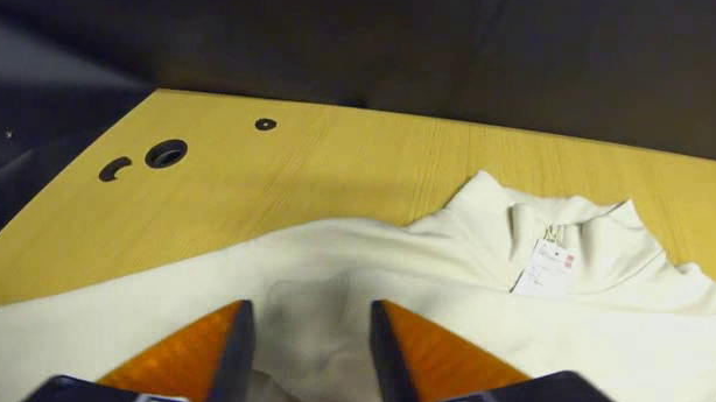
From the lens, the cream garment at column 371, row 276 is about 24.1 cm away.
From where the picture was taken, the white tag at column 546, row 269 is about 24.6 cm away.
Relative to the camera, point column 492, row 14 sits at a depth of 25.9 cm.
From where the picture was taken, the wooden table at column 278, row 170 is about 35.0 cm away.
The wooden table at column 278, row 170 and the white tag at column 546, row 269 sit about 25.6 cm from each other.
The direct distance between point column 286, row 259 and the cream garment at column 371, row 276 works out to 6.6 cm.
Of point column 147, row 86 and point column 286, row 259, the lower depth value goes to point column 286, row 259.
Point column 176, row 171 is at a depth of 34.9 cm.
